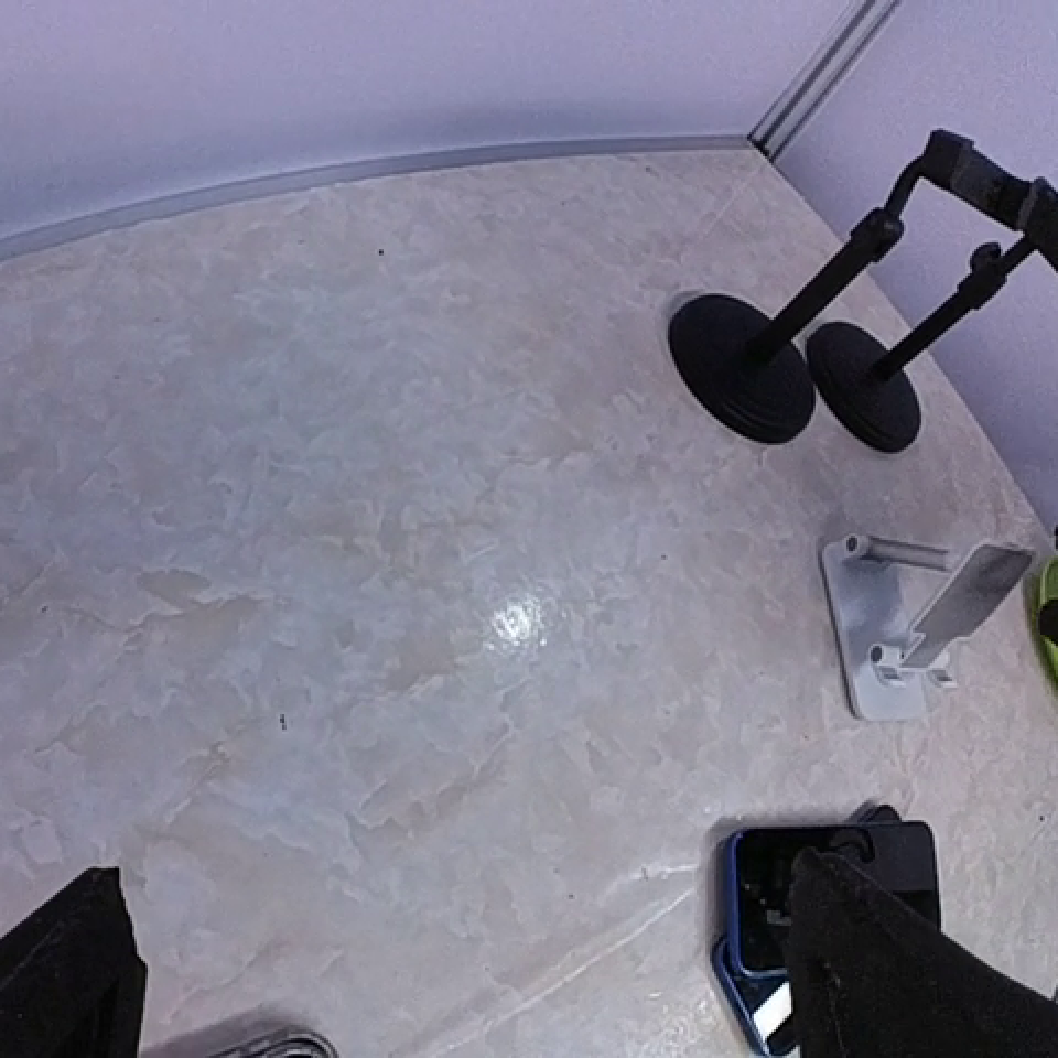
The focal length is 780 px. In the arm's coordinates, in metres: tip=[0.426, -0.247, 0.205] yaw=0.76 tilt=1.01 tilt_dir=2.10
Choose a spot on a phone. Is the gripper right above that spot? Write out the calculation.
Phone: pixel (761, 1001)
Spot straight below the gripper: (280, 920)
Error right in the picture ~ 0.209 m
Error up in the picture ~ -0.048 m
Picture right, in the arm's axes = (cos(yaw), sin(yaw)) = (cos(0.76), sin(0.76)) = (0.725, 0.689)
Picture up, in the arm's axes = (-sin(yaw), cos(yaw)) = (-0.689, 0.725)
Move = error right * picture right + error up * picture up = 0.209 * (0.725, 0.689) + (-0.048) * (-0.689, 0.725) = (0.185, 0.109) m
Goal = tip + move = (0.426, -0.247) + (0.185, 0.109) = (0.611, -0.138) m
Distance to move = sqrt(0.185**2 + 0.109**2) = 0.215 m
Lined up (within 0.02 m)? 0.215 >= 0.02, so no
